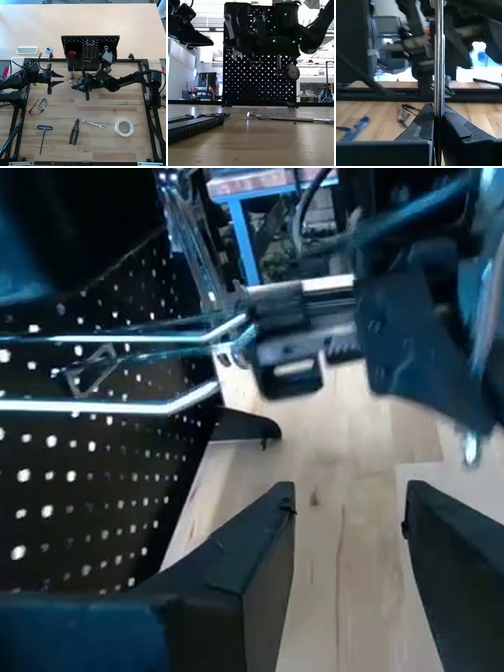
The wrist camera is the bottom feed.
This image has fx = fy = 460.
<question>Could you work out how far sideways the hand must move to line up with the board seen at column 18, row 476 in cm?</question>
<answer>Left by 15.5 cm</answer>
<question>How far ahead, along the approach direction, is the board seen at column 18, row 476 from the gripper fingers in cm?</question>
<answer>About 10.0 cm</answer>
